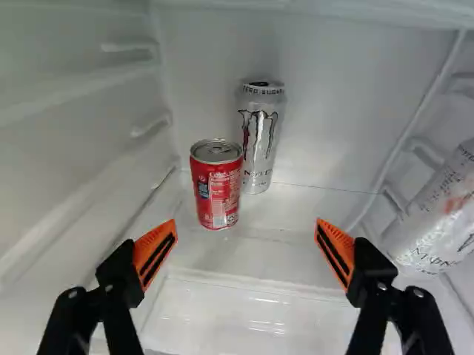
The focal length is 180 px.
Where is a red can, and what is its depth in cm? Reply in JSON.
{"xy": [216, 159], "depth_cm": 17.0}
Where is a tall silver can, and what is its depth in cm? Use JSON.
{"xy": [261, 99], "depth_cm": 19.4}
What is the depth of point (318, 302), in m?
0.332
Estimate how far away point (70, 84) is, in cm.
13.5
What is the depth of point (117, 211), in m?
0.205
